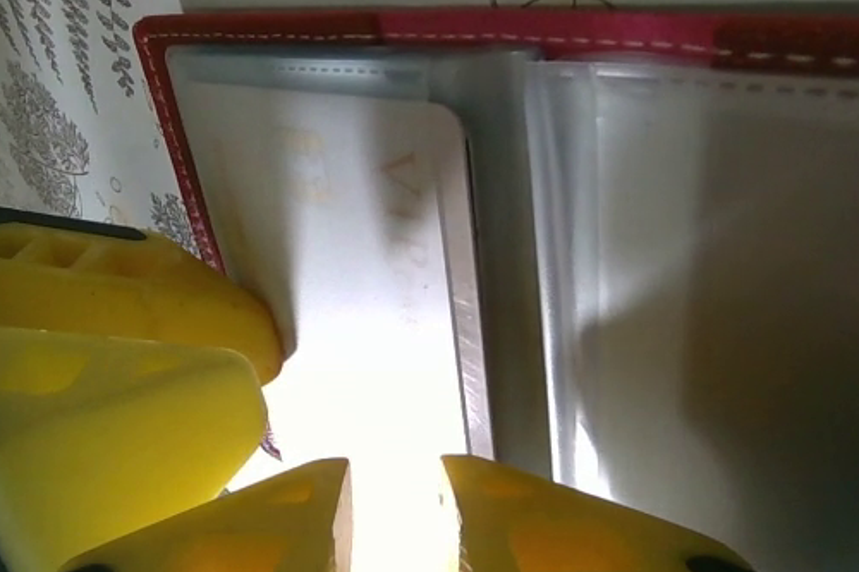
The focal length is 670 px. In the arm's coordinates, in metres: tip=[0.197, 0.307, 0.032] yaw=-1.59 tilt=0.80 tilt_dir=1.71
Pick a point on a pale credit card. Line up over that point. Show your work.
Pale credit card: pixel (332, 249)
Going straight down, the gripper lands at: (459, 434)
Gap right in the image ≈ -0.023 m
Gap up in the image ≈ 0.024 m
Image right, in the arm's axes = (cos(yaw), sin(yaw)) = (cos(-1.59), sin(-1.59)) = (-0.019, -1.000)
Image up, in the arm's axes = (-sin(yaw), cos(yaw)) = (1.000, -0.019)
Move = gap right × image right + gap up × image up = -0.023 × (-0.019, -1.000) + 0.024 × (1.000, -0.019) = (0.024, 0.023) m
Goal = tip + move = (0.197, 0.307) + (0.024, 0.023) = (0.221, 0.330) m
Distance to move = √(0.024² + 0.023²) = 0.033 m
Lined up before moving (within 0.02 m)? 0.033 ≥ 0.02, so no
